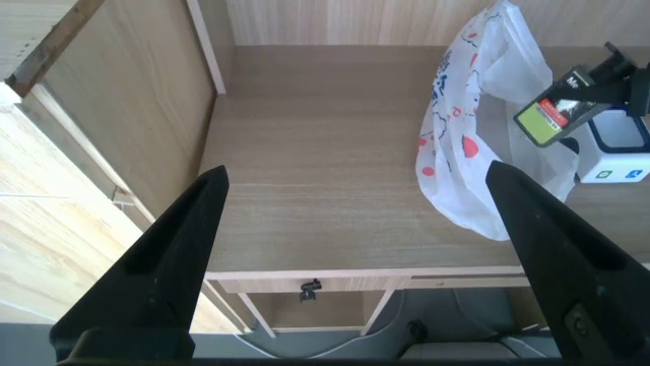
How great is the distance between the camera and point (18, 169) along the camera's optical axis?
29.4 centimetres

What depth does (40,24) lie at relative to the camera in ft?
0.824

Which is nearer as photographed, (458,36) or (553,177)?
(553,177)

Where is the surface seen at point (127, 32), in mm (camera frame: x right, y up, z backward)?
(-198, 159, -331)

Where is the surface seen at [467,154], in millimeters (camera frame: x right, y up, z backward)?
(169, 44, -396)

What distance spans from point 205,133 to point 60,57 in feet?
0.921

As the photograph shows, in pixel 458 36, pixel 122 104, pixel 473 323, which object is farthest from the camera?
pixel 473 323

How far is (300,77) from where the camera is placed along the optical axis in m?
0.592

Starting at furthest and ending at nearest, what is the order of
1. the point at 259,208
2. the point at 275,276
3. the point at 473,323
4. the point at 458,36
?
1. the point at 473,323
2. the point at 458,36
3. the point at 259,208
4. the point at 275,276

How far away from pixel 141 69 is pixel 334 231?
0.287 meters

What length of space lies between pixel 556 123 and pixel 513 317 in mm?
820

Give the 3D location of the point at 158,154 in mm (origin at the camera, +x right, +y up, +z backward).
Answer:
(-201, 45, -404)

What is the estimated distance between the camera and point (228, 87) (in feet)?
1.873

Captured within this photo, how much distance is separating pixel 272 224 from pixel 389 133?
23.3 centimetres

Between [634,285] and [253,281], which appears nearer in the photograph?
[634,285]

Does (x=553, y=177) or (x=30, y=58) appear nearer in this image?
(x=30, y=58)

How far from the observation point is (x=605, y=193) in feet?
1.563

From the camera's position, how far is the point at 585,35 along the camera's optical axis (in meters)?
0.636

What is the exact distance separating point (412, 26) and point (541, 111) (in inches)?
11.84

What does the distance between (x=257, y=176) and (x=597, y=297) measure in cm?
43.3

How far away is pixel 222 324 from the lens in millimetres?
852

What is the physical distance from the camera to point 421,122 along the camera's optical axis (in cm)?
54.1

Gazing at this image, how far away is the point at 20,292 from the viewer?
666mm
